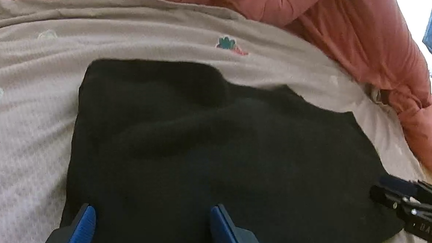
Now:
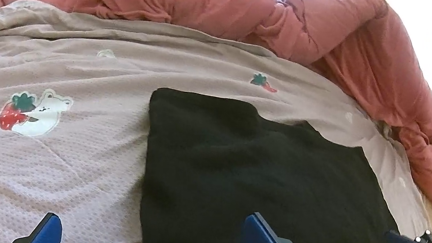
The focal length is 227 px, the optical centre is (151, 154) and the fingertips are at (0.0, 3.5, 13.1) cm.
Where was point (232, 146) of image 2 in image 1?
[189, 120]
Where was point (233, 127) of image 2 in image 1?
[191, 97]
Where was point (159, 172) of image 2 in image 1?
[85, 165]
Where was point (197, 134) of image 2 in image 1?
[143, 110]
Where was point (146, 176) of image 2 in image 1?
[69, 173]
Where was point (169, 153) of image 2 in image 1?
[102, 138]
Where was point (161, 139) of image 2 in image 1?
[92, 122]
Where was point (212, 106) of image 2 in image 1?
[163, 74]
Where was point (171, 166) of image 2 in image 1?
[101, 156]
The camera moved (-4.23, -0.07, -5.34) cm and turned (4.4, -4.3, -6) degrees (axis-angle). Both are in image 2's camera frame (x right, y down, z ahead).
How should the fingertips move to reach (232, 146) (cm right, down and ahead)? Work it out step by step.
Same point in image 1: (189, 120)
Lens distortion: too large to triangulate
Estimated depth ≈ 23.3 cm
Right of the camera ≈ 8.7 cm
Down from the camera ≈ -0.9 cm
From the fingertips = (right, down, depth) - fingertips = (8.7, -0.9, 23.3) - (0.0, 3.5, 13.1) = (8.7, -4.4, 10.2) cm
If I closed now, would that point be between the fingertips? no
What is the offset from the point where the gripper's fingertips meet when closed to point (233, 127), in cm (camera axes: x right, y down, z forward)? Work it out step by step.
Same point in image 1: (191, 97)
Lens distortion: too large to triangulate
Estimated depth ≈ 26.7 cm
Right of the camera ≈ 10.3 cm
Down from the camera ≈ -3.4 cm
From the fingertips = (right, down, depth) - fingertips = (10.3, -3.4, 26.7) - (0.0, 3.5, 13.1) = (10.3, -6.9, 13.6) cm
If I closed now, would that point be between the fingertips? no
